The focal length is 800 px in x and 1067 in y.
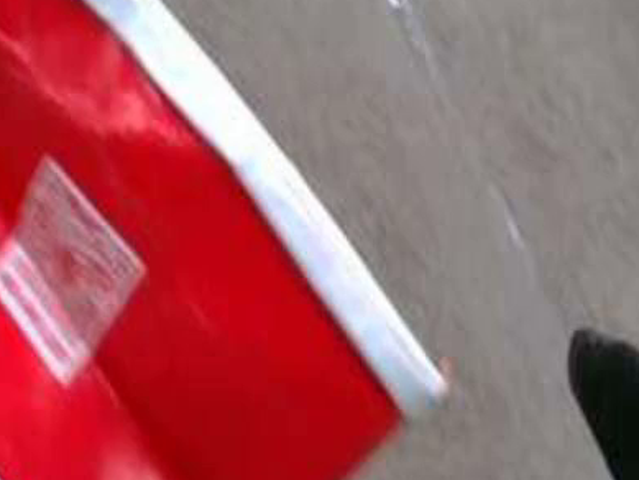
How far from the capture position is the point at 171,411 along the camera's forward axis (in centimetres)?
17.7

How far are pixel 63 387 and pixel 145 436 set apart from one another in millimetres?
21

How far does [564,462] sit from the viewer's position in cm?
28.4

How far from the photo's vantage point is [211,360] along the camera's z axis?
0.566 ft

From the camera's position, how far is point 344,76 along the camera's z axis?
33.4 centimetres

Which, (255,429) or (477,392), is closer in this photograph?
(255,429)

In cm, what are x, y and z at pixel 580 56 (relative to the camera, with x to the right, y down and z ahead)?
(12.7, -6.8, 44.3)

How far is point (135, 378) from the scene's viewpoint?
0.177m

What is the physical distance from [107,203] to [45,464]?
0.046m

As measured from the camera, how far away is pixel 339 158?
1.010 ft

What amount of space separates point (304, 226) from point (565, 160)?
25.2 centimetres

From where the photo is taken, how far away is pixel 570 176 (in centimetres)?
38.4

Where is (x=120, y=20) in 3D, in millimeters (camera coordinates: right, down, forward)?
(-40, -33, 159)

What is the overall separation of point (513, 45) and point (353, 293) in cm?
27.4

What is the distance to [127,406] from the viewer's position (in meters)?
0.179

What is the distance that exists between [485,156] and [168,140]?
0.217 m

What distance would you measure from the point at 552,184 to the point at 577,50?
0.310 ft

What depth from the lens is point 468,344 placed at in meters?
0.290

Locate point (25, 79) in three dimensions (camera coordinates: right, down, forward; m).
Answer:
(-0.063, -0.026, 0.165)
